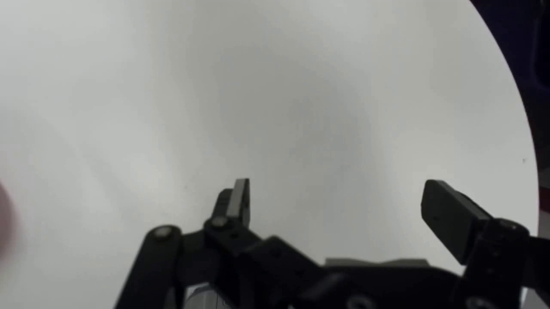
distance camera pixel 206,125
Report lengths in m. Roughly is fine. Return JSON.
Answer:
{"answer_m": 0.33}
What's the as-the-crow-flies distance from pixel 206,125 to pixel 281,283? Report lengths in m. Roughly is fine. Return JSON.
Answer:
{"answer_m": 0.27}
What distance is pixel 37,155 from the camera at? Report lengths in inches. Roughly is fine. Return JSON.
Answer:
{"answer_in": 13}
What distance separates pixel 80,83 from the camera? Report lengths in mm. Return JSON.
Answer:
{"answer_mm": 309}
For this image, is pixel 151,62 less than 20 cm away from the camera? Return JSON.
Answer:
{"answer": false}
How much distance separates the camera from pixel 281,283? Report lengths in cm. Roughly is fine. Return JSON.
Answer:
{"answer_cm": 8}
